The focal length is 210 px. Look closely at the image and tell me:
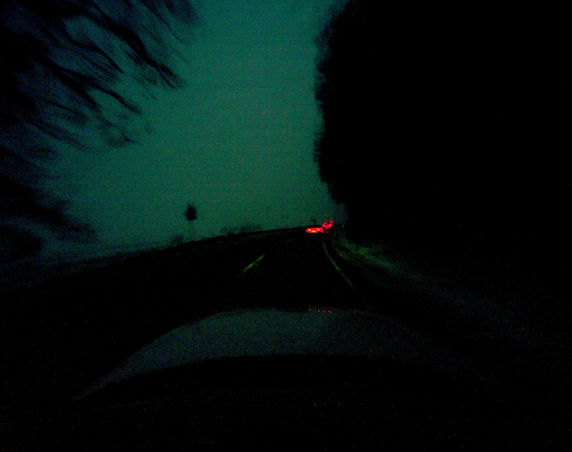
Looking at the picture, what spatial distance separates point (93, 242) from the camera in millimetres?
11452

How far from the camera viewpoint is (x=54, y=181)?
24.0 ft

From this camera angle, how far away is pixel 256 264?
8.46 meters

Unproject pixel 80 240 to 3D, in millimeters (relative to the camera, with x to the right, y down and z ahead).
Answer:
(-11746, 861, 11979)

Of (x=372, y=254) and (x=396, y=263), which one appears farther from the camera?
(x=372, y=254)

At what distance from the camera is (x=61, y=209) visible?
925cm

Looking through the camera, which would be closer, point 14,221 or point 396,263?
point 396,263

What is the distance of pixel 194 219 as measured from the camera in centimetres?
1308

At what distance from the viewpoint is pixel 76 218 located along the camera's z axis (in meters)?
9.61

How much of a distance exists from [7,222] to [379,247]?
20351mm

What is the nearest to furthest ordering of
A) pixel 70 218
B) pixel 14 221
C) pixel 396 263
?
pixel 396 263 < pixel 70 218 < pixel 14 221

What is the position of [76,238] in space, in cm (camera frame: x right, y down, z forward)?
(-1018, 63, 1022)

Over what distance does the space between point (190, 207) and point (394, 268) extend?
37.6 ft

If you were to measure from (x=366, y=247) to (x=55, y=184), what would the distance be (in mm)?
14872

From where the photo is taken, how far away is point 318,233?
2979 cm

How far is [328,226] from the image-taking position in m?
42.1

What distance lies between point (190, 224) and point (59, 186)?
6.06 meters

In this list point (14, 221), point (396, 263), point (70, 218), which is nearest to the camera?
point (396, 263)

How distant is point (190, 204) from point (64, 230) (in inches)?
228

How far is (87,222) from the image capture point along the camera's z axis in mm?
11651

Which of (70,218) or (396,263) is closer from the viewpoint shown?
(396,263)

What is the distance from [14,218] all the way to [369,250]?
1886cm

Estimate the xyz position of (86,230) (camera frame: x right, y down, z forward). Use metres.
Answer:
(-10.27, 0.27, 10.82)
